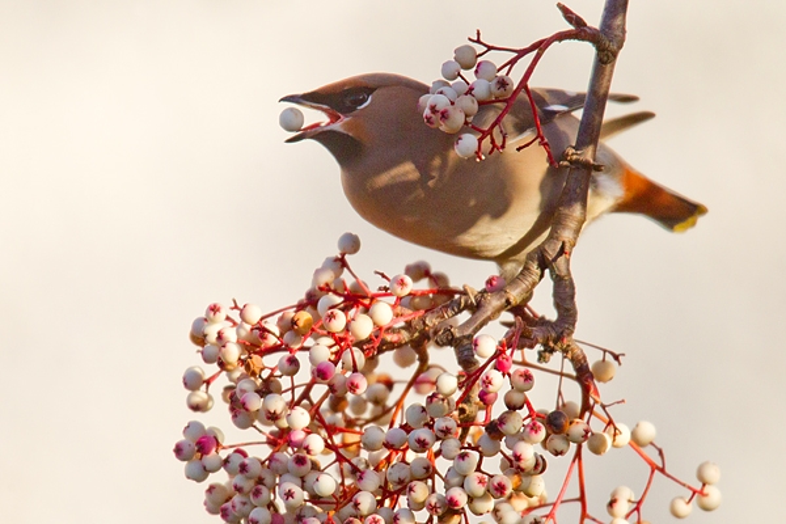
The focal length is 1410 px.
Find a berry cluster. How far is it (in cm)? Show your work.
Pixel: (464, 96)
Edge pixels: (446, 131), (481, 60)
Size in pixels = √((481 − 446)² + (131 − 60)²) = 79 px
True size ≈ 2.7 cm
Depth = focal length × true size ÷ size in pixels = 1410 × 2.7 ÷ 79 = 48.2 cm
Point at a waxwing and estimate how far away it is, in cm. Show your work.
Pixel: (470, 187)
Edge pixels: (290, 140), (702, 211)
Size in pixels = √((702 − 290)² + (211 − 140)²) = 418 px
True size ≈ 18.2 cm
Depth = focal length × true size ÷ size in pixels = 1410 × 18.2 ÷ 418 = 61.4 cm
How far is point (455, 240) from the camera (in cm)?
61.4
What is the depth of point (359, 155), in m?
0.610
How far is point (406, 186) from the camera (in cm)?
60.7
